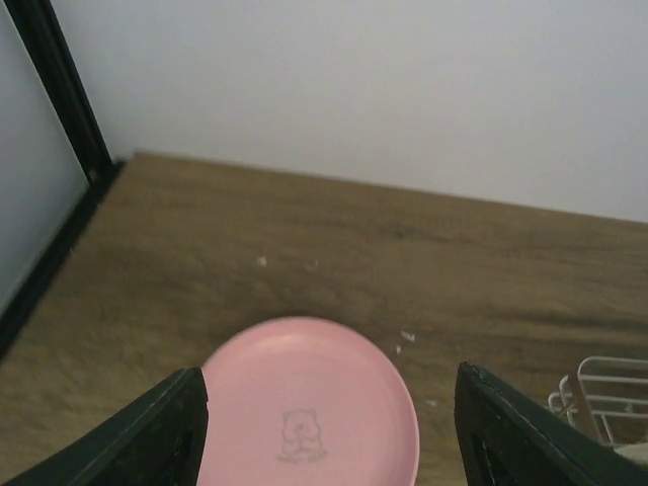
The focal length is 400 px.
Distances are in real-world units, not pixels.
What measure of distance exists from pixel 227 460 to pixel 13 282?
12.83 inches

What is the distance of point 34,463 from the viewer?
1.028 ft

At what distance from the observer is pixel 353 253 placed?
0.487m

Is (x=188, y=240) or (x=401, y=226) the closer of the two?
(x=188, y=240)

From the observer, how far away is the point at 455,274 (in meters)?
0.485

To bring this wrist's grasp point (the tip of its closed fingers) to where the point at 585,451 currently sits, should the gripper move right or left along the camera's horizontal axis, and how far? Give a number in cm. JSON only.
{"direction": "right", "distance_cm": 3.6}

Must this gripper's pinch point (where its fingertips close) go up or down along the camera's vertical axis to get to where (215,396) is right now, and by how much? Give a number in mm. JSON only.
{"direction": "down", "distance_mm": 99}

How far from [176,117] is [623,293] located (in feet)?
2.011

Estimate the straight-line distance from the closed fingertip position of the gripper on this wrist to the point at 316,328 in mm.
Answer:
297

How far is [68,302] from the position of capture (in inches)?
15.84

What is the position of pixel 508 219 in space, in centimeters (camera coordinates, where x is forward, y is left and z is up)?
(55.9, -25.6, 3.9)

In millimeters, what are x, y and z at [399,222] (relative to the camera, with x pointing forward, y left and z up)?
(530, -95, 32)

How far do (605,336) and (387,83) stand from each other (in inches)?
15.17

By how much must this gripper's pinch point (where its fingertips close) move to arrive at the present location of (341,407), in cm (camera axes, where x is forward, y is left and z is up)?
(26.7, -1.2, -11.3)

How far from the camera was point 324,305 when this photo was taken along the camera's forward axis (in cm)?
43.6

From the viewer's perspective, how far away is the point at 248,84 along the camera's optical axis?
18.38 inches

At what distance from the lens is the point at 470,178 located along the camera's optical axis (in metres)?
0.551

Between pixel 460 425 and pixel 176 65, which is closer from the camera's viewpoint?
pixel 460 425

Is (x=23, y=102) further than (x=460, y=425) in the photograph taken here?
Yes

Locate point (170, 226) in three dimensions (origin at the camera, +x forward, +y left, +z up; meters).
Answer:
(0.481, 0.192, 0.025)

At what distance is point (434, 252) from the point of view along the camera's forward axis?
1.649 feet

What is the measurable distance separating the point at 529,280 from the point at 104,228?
0.520 m

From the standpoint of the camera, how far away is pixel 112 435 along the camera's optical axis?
0.061 m

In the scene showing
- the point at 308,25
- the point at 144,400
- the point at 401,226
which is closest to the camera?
the point at 144,400

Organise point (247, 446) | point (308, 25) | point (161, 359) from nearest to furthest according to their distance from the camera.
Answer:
point (247, 446) → point (161, 359) → point (308, 25)

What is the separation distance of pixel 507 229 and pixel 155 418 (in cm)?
55.5
